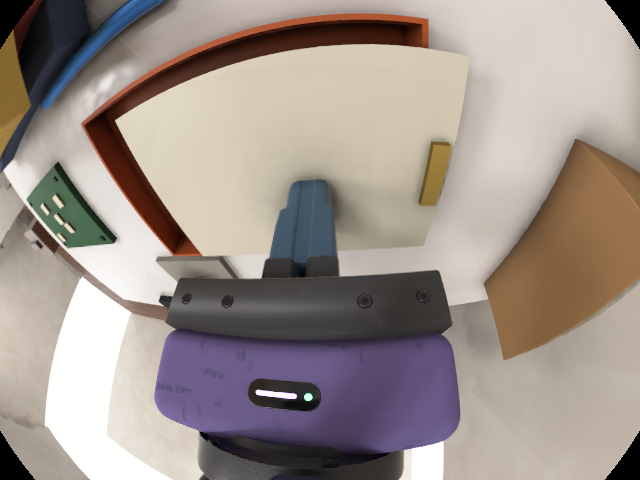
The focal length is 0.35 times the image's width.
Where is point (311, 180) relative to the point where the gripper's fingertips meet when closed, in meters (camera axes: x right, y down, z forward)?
(-0.001, -0.011, -0.016)

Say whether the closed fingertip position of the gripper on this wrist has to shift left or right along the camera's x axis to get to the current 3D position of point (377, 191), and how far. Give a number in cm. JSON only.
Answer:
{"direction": "right", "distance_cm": 3.6}

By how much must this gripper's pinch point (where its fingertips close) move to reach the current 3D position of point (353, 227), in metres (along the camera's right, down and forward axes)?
(0.025, 0.012, 0.014)

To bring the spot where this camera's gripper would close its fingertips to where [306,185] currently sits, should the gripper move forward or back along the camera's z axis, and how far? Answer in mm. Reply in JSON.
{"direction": "back", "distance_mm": 18}

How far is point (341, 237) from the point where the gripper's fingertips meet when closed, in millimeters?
34

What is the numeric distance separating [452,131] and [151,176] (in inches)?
6.78

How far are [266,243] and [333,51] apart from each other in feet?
0.421

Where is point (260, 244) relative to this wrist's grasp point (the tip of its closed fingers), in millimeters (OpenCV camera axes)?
(-40, 23, 30)

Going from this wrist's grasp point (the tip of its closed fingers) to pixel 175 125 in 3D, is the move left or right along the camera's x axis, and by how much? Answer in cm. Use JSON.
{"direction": "left", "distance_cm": 6.9}

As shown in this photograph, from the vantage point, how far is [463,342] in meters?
1.020

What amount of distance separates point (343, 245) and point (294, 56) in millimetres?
122

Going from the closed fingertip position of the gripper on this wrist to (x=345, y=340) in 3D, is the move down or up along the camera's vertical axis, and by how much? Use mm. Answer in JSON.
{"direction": "down", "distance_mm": 48}

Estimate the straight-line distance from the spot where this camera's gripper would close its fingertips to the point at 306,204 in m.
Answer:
0.028

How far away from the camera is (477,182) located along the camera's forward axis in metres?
0.151

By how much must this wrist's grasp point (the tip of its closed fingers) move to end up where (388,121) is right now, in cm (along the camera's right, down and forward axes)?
(3.4, -3.3, -4.2)

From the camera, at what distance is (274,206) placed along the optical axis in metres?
0.131

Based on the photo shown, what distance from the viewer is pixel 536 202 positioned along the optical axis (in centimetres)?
15.7

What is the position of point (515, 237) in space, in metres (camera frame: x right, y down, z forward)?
(0.239, -0.003, 0.201)

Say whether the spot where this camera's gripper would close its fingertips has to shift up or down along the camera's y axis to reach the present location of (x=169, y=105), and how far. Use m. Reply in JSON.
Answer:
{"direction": "up", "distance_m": 0.045}

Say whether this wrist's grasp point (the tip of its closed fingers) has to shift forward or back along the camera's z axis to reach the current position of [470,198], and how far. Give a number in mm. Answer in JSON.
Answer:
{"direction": "forward", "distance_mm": 35}
